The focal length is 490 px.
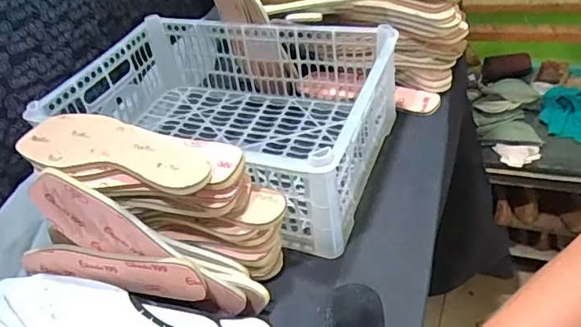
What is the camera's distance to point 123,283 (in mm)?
511

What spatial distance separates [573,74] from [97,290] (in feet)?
3.984

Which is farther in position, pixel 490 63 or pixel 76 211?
pixel 490 63

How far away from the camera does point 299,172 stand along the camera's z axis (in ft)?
1.655

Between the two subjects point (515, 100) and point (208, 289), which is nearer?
point (208, 289)

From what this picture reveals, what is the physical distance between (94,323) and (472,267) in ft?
3.219

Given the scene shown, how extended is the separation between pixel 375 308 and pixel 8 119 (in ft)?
2.119

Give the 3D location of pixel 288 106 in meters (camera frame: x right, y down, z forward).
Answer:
(-0.004, -0.094, 0.816)

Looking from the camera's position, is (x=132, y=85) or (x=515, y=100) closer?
(x=132, y=85)

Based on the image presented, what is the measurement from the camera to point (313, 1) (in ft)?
2.614

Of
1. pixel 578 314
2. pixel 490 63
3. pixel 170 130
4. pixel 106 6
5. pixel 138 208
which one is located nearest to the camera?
pixel 578 314

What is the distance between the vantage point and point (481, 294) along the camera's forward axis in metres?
1.446

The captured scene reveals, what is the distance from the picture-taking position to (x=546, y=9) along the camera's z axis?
3.486 feet

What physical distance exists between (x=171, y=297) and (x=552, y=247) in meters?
1.166

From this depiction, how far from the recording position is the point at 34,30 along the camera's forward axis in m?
0.788

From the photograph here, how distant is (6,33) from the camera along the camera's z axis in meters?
0.751

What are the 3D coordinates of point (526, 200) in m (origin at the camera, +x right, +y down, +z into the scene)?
(0.556, 0.087, 1.161)

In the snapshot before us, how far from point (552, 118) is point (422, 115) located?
498 mm

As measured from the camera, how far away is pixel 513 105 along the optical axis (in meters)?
1.118

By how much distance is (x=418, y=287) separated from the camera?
21.22 inches

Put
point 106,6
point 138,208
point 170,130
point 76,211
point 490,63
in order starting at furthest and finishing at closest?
point 490,63, point 106,6, point 170,130, point 138,208, point 76,211

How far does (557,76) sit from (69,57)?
3.695 ft

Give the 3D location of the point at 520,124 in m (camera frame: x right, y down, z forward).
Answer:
(0.507, -0.085, 1.090)
